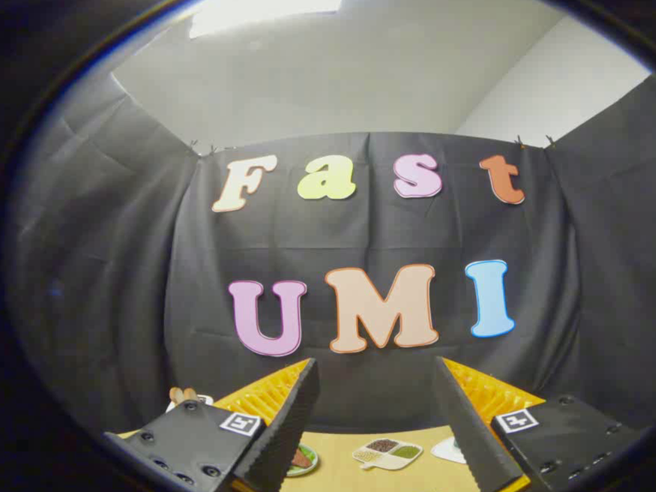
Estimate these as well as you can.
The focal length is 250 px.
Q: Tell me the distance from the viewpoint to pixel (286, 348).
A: Around 73.1cm
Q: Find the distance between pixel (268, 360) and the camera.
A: Around 72.7cm
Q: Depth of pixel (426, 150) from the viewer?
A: Around 94.0cm
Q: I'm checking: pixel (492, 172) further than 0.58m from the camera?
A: Yes
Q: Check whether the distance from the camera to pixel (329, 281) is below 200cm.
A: Yes
